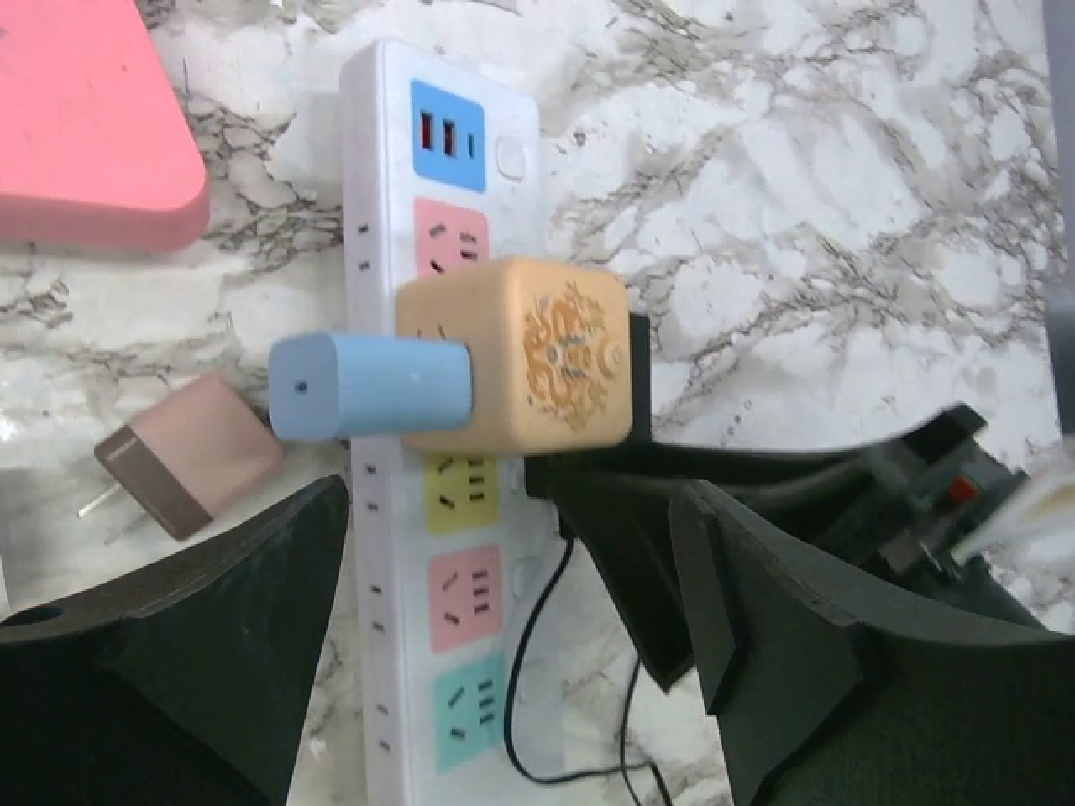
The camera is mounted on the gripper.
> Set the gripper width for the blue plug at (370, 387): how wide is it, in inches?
1.0 inches.
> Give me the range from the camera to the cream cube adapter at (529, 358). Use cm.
18.1 centimetres.
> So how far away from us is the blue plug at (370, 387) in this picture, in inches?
6.5 inches.
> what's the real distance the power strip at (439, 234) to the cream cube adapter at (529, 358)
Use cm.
6.3 centimetres.
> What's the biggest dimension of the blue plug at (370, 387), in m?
0.056 metres.
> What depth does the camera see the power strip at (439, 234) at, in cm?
21.5 centimetres.
